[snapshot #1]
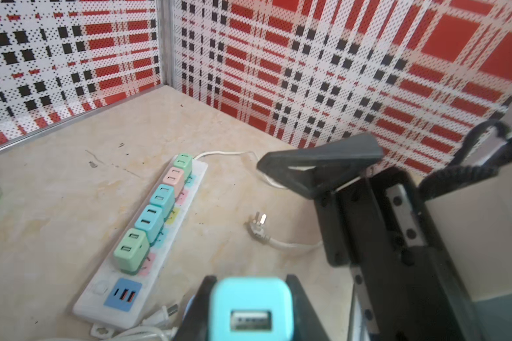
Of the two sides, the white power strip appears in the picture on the left.
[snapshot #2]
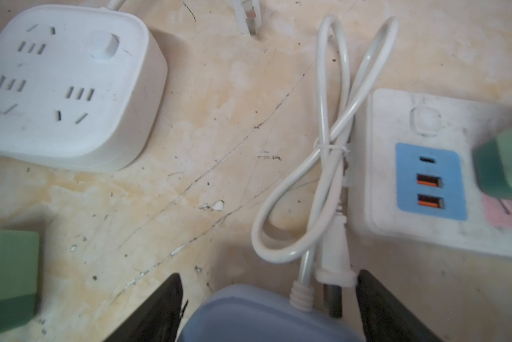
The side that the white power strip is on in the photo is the right.
